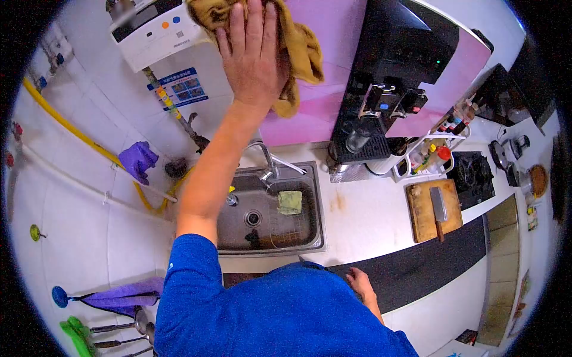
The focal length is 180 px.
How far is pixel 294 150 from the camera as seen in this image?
92.3 centimetres

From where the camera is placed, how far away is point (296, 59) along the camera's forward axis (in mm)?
188

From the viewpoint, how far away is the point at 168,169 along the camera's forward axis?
838 mm

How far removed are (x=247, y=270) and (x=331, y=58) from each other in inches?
33.62

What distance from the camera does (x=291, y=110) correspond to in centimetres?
33.0

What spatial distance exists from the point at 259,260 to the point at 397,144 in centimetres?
82.4

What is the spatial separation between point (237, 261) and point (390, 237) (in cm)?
76.9

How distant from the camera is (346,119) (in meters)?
0.438

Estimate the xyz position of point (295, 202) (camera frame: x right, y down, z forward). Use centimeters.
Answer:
(5.4, 12.3, 94.5)

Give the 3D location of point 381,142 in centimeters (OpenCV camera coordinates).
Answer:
(27.7, -10.4, 46.7)

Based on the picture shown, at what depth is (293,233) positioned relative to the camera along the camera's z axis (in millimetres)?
915

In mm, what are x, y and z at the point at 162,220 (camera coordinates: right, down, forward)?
(-561, 191, 688)

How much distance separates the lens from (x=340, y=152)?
18.98 inches

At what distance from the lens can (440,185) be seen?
843 millimetres

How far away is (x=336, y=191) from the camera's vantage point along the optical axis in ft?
2.864
